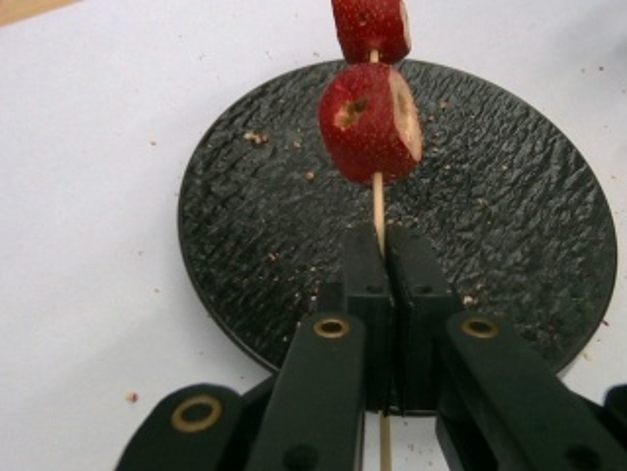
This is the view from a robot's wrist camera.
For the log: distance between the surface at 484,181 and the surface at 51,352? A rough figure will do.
22 centimeters
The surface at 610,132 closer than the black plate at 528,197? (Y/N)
N
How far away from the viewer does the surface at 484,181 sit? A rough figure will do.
23 centimeters
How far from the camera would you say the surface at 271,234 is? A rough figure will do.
20 centimeters
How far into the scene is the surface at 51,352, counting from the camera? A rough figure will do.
19 centimeters
